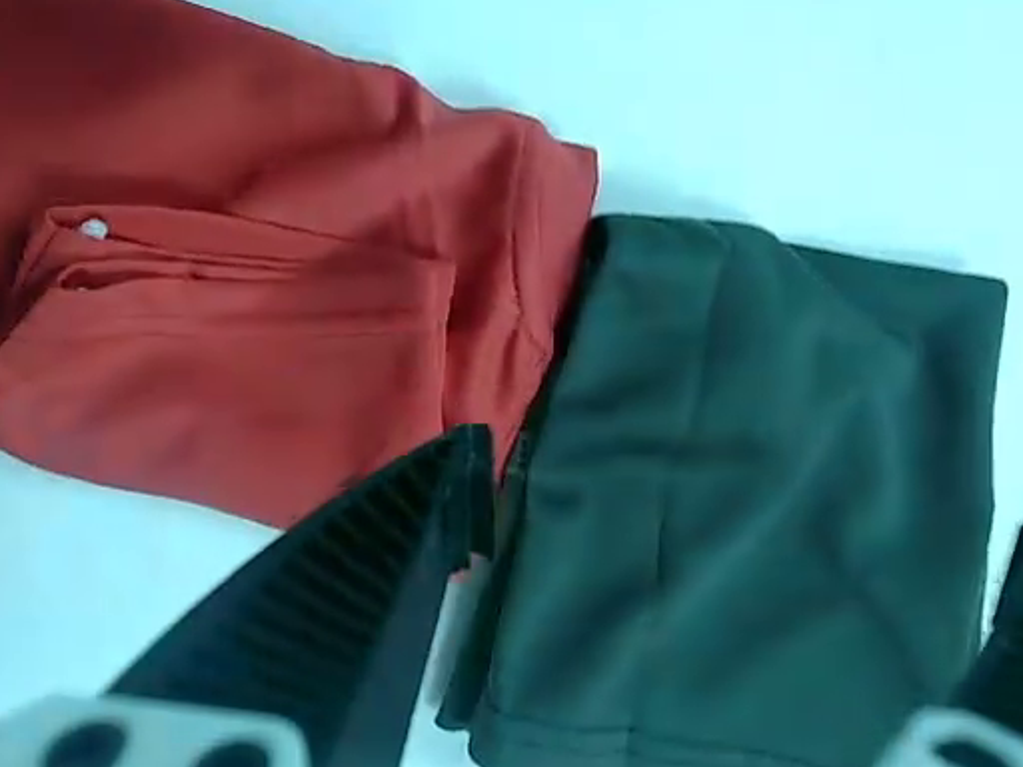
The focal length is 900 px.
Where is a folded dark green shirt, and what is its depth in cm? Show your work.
Position in the image: (780, 348)
Edge pixels: (510, 478), (984, 581)
Size in the image = √((984 - 510)² + (581 - 478)²) = 485 px
Real size ≈ 15.3 cm
Distance = focal length · real size / size in the image = 900 · 15.3 / 485 = 28.4 cm
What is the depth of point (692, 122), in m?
0.281
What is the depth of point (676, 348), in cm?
25.2
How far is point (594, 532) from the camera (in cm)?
25.3
